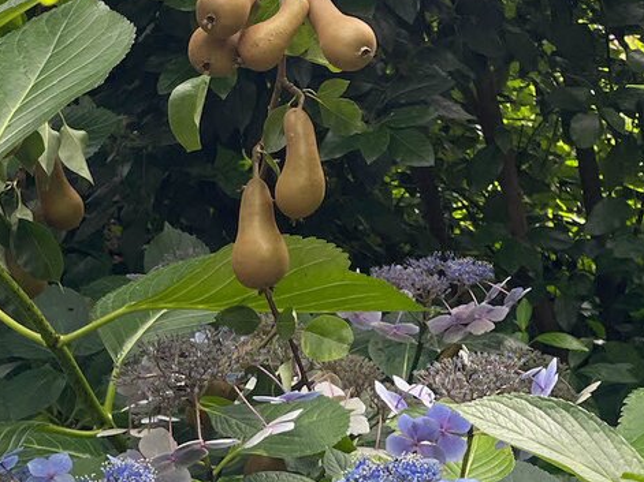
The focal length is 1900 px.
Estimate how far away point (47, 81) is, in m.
1.779
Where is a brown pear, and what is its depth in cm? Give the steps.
Location: (259, 239)
Opposite edges: (255, 176), (261, 290)
Size in pixels = √((261 − 255)² + (290 − 176)²) = 114 px
True size ≈ 10.7 cm
Distance from the camera = focal length × true size / size in pixels = 1900 × 10.7 / 114 = 178.3 cm
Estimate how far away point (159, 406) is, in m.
1.825
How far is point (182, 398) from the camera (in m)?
1.828
